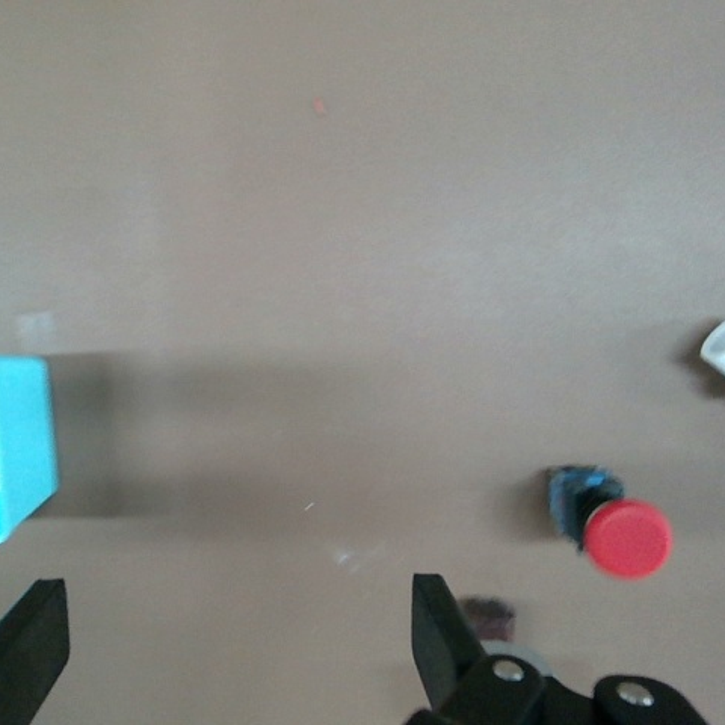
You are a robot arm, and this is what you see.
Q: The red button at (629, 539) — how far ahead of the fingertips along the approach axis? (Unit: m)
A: Roughly 0.119 metres
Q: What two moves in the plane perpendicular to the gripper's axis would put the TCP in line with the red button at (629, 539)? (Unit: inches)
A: Right: 7.2 inches, down: 1.3 inches
